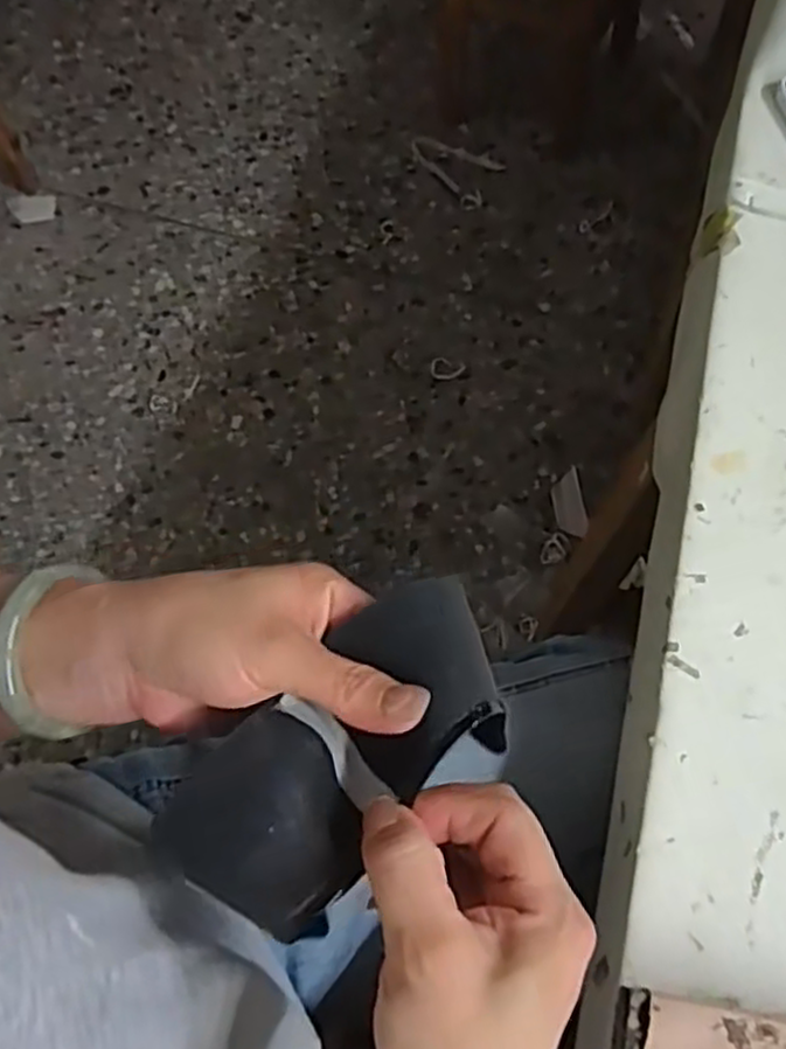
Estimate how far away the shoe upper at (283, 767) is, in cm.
30.0
